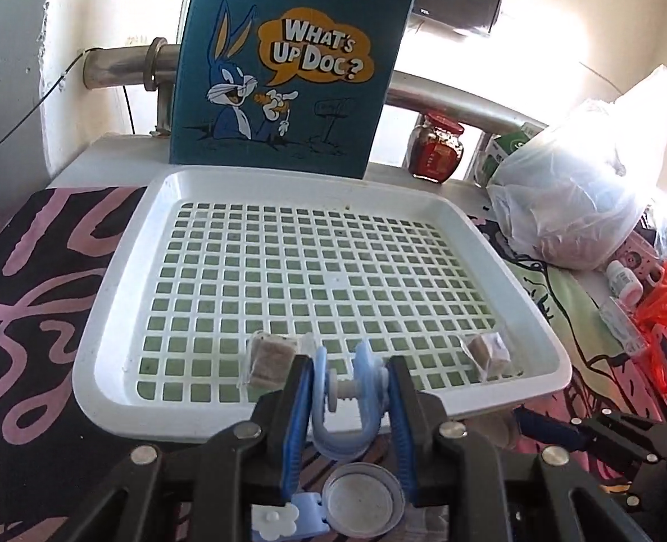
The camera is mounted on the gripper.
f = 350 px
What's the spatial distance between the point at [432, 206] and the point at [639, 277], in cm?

37.5 cm

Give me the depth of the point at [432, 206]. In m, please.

0.373 m

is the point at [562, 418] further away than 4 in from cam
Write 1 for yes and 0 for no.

1

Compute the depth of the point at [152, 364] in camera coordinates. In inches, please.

6.8 in

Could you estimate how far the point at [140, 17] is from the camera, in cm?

45.9 cm

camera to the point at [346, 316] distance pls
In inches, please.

9.3 in

